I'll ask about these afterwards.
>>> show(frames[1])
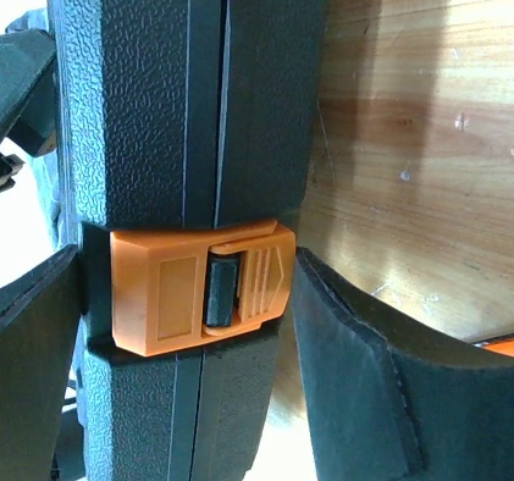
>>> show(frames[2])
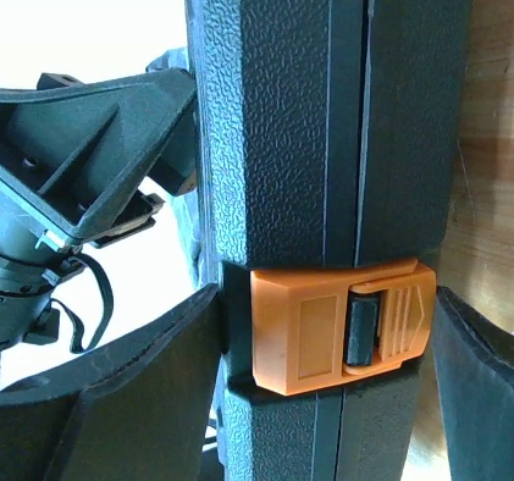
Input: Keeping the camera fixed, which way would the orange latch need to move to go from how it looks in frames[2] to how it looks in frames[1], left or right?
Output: left
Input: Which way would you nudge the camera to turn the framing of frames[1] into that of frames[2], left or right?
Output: left
